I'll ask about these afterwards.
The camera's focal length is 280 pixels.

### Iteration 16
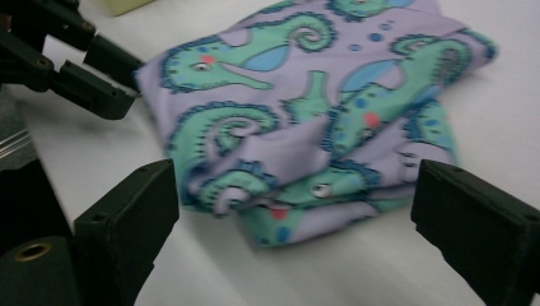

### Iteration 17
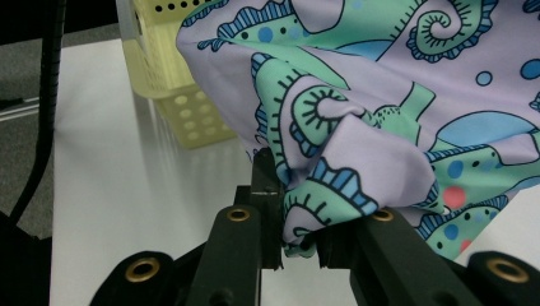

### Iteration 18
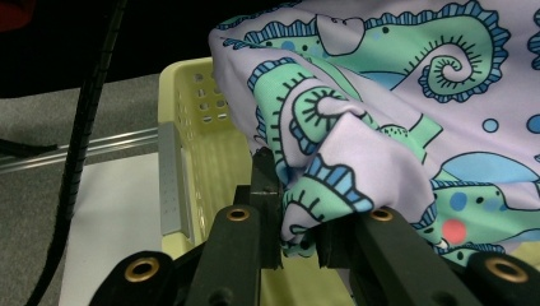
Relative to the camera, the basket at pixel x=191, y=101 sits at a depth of 9.5 in.
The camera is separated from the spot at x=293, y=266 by 8.0 in.
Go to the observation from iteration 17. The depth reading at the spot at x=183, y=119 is 8.3 in.
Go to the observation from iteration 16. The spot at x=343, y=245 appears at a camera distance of 5.3 in.
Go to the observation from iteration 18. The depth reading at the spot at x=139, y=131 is 44.2 in.
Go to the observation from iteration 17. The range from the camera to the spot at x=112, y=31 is 48.6 in.
